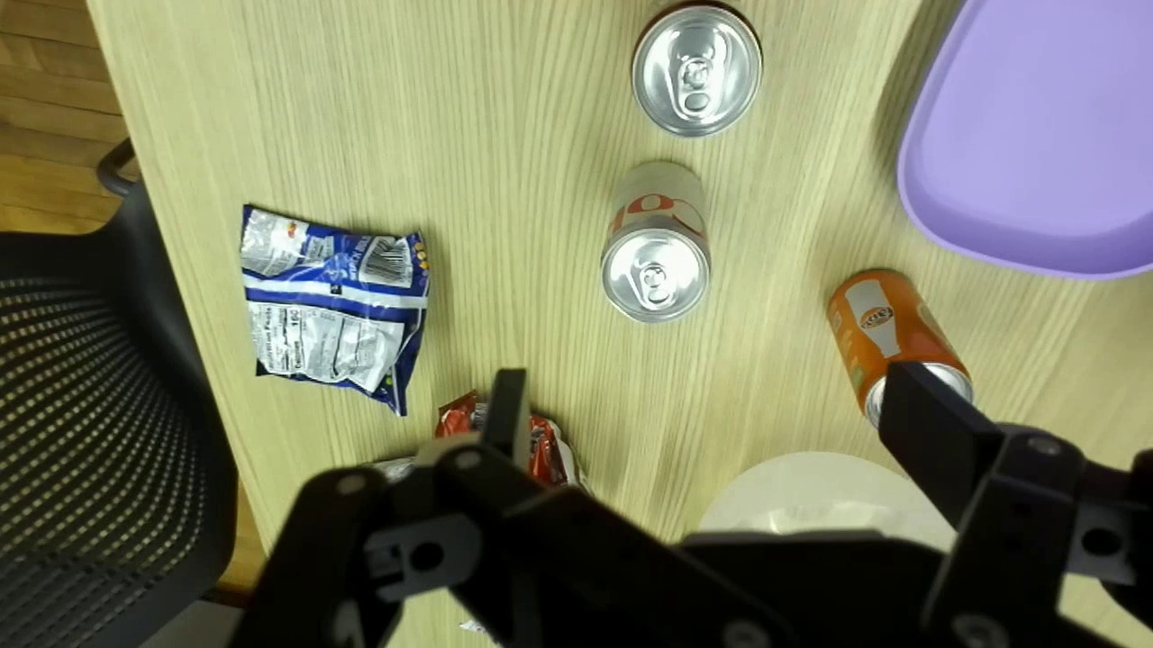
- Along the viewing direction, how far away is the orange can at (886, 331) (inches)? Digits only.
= 14.4
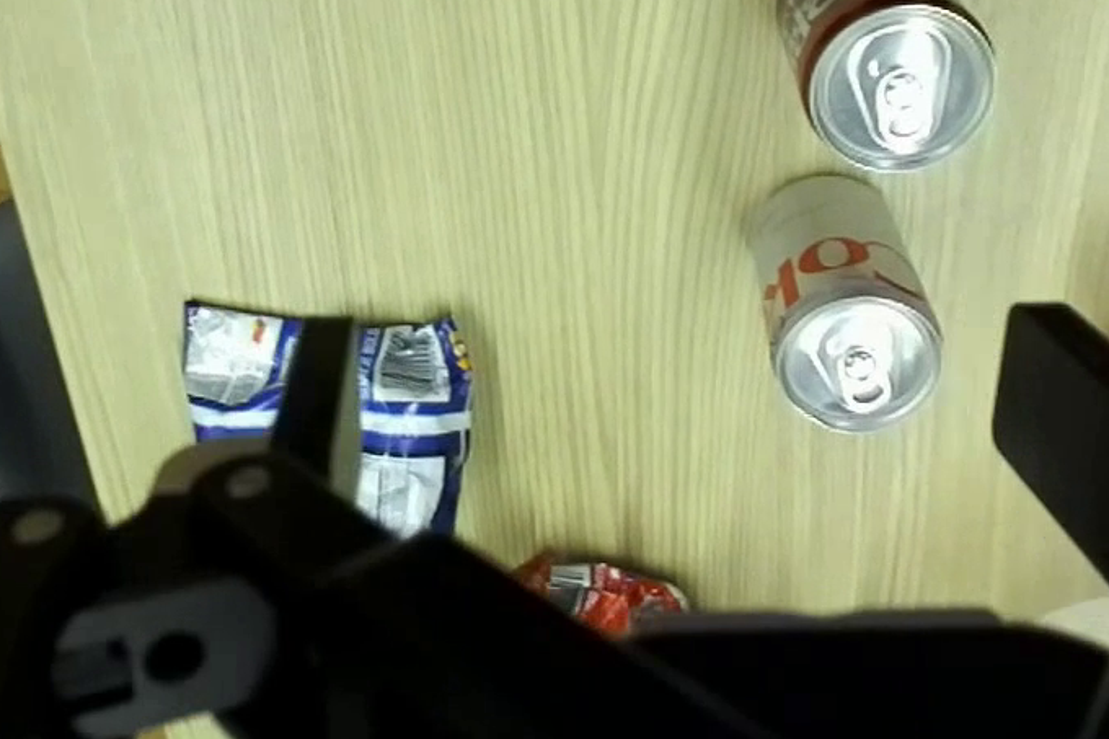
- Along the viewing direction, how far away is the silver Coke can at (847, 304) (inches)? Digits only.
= 15.5
